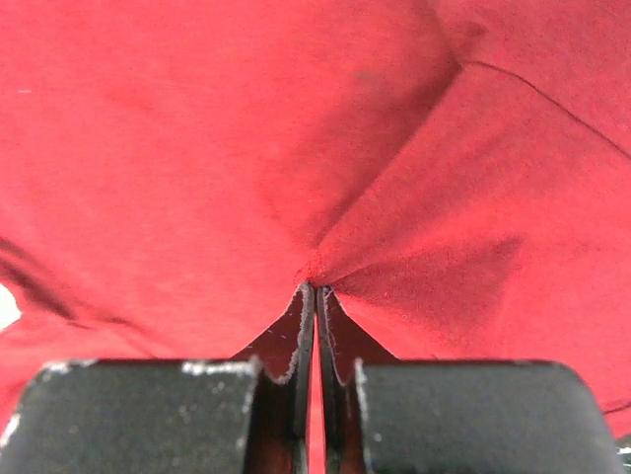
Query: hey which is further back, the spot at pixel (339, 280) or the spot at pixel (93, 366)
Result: the spot at pixel (339, 280)
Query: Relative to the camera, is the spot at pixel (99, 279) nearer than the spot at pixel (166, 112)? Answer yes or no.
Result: no
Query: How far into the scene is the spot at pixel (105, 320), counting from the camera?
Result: 193mm
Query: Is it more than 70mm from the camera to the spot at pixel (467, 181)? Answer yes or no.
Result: yes
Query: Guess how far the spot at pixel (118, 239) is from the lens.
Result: 170mm
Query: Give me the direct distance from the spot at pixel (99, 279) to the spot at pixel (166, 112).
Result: 89mm
